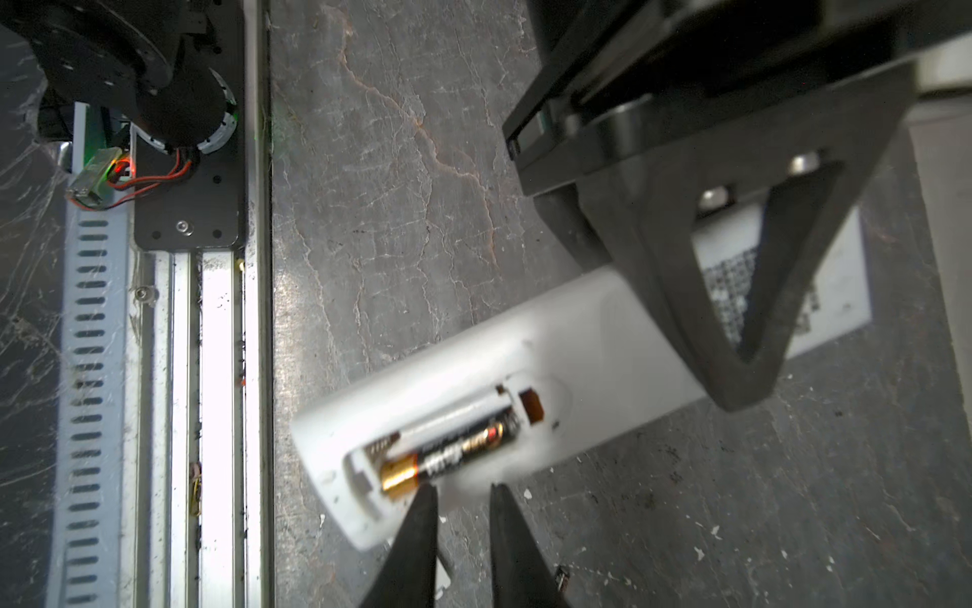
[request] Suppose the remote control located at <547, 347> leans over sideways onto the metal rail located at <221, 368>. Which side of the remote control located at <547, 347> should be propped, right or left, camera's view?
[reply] left
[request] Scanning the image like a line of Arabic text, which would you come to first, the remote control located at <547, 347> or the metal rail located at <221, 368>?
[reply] the remote control
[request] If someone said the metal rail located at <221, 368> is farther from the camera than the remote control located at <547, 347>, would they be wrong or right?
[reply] right
